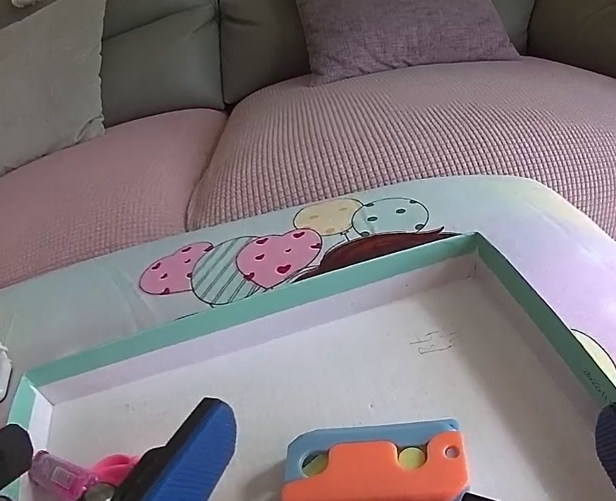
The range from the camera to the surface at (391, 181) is 0.42 m.
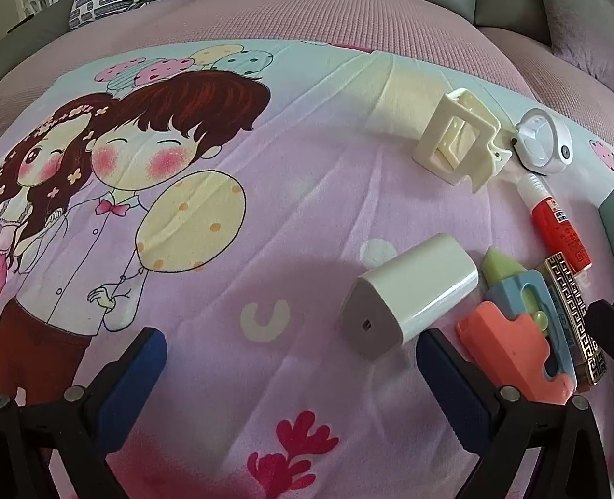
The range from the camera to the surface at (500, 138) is 0.19 m.
